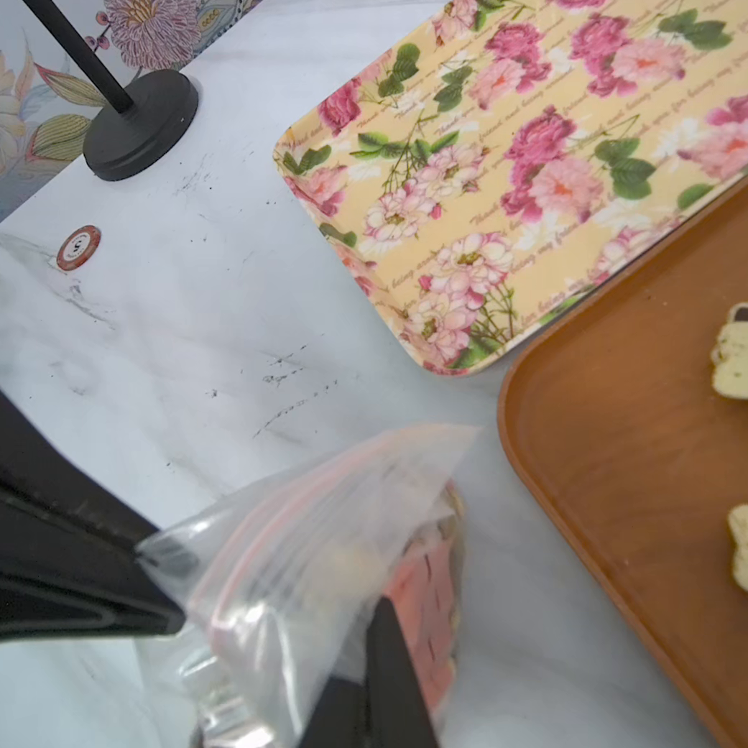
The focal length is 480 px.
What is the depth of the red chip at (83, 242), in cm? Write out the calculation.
Real size ~ 4.1 cm
Edge pixels: (59, 267), (98, 228)
Size in the image = sqrt((98 - 59)**2 + (267 - 228)**2) = 55 px
Depth = focal length * real size / size in the image = 480 * 4.1 / 55 = 35.8 cm
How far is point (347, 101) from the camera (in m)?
0.317
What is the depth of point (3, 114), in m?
0.457
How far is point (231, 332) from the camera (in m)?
0.274
